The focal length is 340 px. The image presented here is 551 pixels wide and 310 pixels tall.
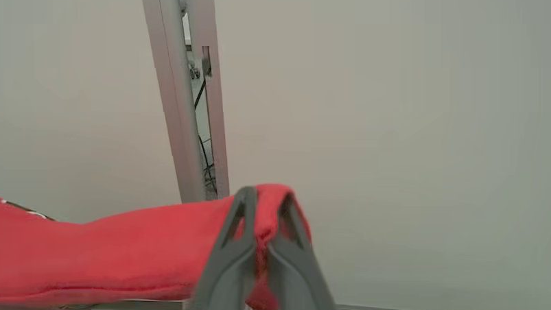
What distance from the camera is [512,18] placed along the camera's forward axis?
35.7cm

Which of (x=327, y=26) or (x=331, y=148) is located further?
(x=331, y=148)

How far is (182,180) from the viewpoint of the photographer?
0.47 meters

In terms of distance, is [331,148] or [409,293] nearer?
[331,148]

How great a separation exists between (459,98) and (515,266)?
0.957 ft

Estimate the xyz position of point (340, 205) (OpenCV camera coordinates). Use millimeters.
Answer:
(90, 70, 472)

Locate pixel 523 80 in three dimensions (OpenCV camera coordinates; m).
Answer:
(0.276, -0.083, 0.382)

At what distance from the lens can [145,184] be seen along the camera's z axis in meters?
0.47

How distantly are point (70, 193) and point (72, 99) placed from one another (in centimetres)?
15.2

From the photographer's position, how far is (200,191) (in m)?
0.49

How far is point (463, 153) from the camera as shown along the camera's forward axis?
0.42 m

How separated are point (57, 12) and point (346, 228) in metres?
0.45

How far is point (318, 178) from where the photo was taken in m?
0.46

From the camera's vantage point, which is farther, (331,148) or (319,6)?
(331,148)

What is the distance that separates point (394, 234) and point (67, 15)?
0.50 m

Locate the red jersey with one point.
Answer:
(34,252)

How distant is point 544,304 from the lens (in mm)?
524

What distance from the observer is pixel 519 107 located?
395 mm
